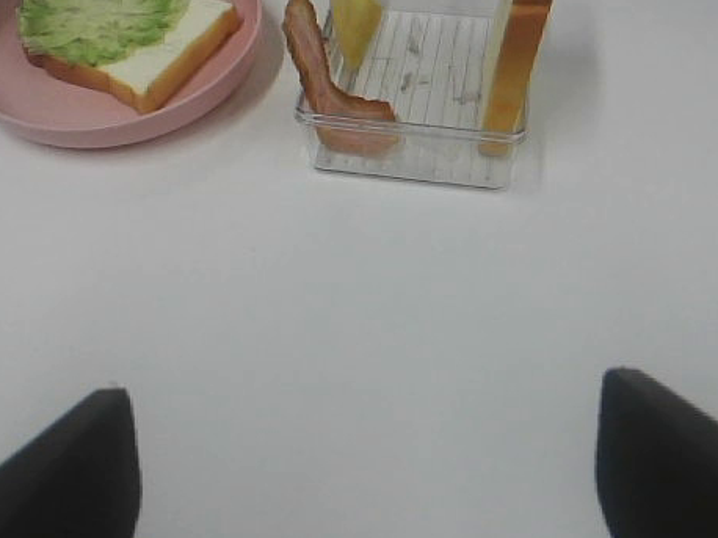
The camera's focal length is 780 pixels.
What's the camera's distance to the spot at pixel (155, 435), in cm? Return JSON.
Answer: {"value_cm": 38}
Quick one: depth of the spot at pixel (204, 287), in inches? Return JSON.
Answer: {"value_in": 17}
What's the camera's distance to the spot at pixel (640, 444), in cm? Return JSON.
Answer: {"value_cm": 11}
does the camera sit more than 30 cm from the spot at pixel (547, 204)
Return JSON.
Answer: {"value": true}
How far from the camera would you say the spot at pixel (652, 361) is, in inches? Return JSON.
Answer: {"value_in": 16}
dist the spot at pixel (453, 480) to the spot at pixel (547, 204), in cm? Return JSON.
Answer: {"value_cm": 18}
